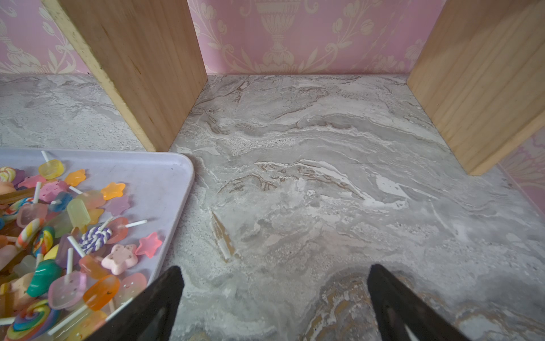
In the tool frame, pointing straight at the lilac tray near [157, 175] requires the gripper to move down.
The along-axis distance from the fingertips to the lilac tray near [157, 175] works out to 13.6 cm.
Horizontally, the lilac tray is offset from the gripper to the left.
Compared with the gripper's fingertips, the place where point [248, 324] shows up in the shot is lower.
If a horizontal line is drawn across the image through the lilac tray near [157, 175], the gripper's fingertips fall below it.
